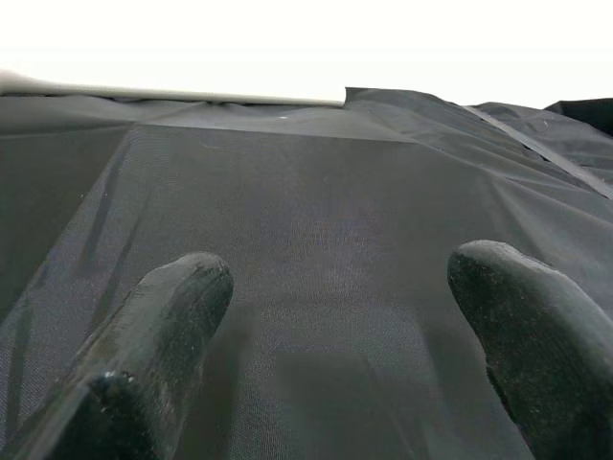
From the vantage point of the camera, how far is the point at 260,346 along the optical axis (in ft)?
0.427

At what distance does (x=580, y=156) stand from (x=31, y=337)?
42.6 cm

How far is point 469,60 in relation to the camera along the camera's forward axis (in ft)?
1.637

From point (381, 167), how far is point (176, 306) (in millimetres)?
179

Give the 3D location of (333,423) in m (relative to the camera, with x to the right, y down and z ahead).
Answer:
(0.007, 0.056, 0.109)

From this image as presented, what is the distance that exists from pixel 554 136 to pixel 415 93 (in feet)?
0.536

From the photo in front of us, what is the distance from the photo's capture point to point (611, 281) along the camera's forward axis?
172mm

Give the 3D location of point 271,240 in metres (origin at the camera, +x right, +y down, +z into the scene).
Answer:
(-0.016, 0.007, 0.172)

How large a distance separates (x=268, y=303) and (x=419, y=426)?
0.065 metres

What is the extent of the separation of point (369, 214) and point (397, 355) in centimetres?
8.0

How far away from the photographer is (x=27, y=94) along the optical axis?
0.352m

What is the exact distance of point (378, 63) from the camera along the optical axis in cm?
49.2

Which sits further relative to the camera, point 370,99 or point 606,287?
point 370,99

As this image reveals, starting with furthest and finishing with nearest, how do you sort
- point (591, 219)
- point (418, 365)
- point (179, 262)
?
point (591, 219)
point (418, 365)
point (179, 262)

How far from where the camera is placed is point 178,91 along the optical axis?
0.387 metres

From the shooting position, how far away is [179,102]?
401 millimetres

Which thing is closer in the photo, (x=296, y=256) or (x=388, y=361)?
(x=388, y=361)

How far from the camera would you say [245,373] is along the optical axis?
12.2cm

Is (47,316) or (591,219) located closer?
(47,316)

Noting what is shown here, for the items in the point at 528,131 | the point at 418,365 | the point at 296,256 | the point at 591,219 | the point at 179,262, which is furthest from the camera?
the point at 528,131

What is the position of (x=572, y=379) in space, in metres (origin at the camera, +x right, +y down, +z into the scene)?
(0.043, 0.025, 0.062)

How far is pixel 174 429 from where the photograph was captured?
0.070m
